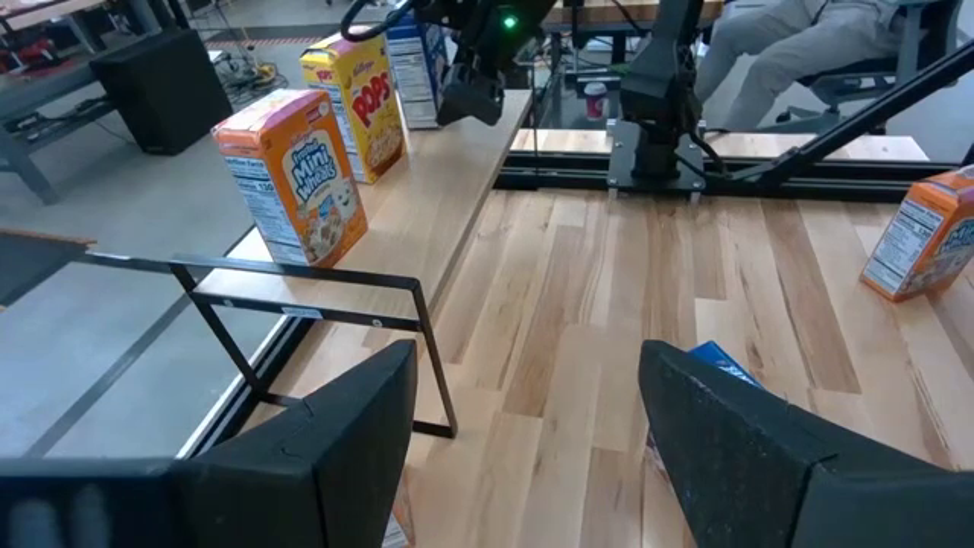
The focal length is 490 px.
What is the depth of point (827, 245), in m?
0.57
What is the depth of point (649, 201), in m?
0.67
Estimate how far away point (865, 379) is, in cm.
43.1
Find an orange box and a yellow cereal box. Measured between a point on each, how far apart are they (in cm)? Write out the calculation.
Orange box: at (924, 248), depth: about 44.6 cm
Yellow cereal box: at (343, 66), depth: about 41.6 cm
Offset in the image plane: about 54.4 cm
Depth offset = 44.6 - 41.6 = 3.0 cm
Straight-line distance = sqrt(offset in the image plane^2 + depth offset^2) = sqrt(54.4^2 + 3.0^2) = 54.5 cm
